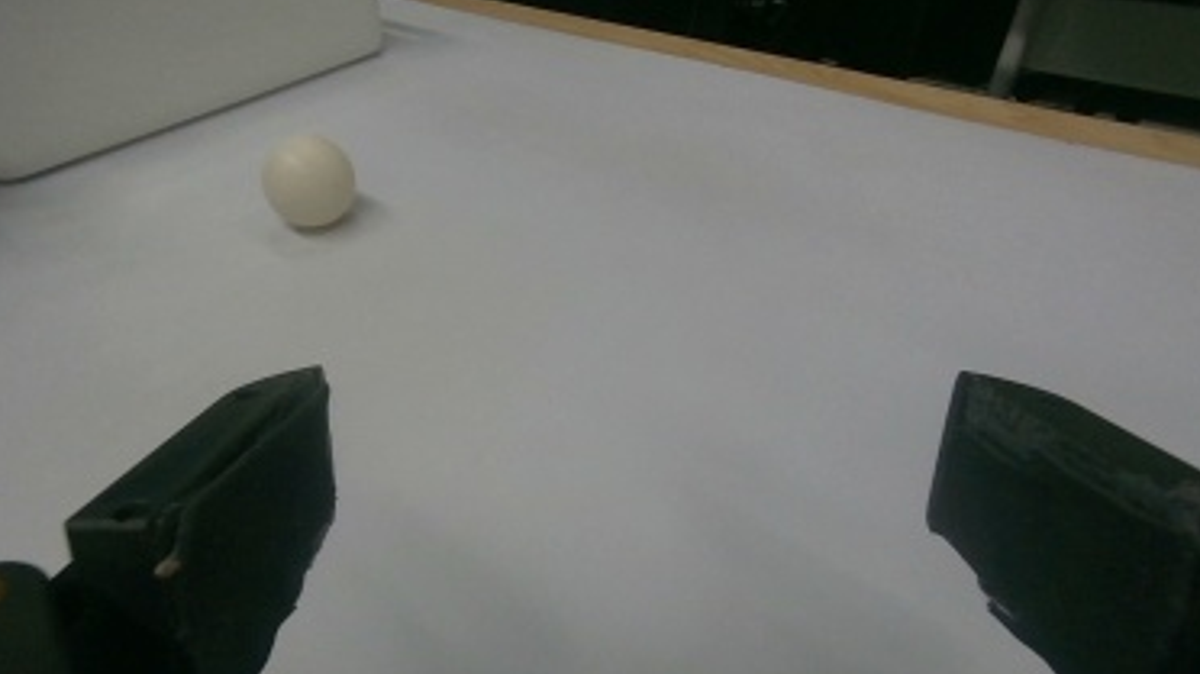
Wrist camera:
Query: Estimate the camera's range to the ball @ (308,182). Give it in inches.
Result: 11.7 in
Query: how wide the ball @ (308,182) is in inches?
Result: 1.5 in
